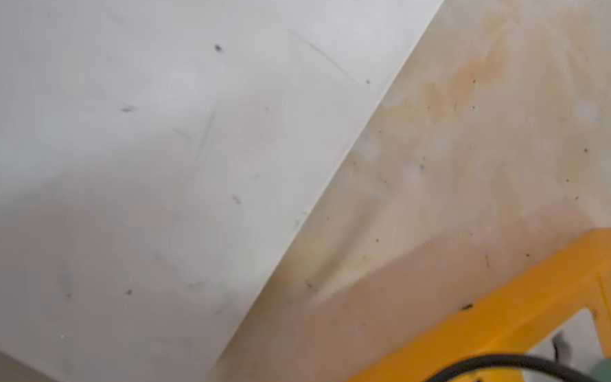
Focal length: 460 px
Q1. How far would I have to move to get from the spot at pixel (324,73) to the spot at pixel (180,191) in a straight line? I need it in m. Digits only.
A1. 0.045

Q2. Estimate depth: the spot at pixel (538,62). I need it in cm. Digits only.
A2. 17.5

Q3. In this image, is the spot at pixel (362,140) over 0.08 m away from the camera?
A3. yes

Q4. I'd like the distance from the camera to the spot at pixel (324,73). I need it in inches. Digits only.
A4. 4.8

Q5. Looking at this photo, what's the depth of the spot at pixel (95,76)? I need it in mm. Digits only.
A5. 103

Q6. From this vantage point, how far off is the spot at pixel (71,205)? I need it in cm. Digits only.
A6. 9.8

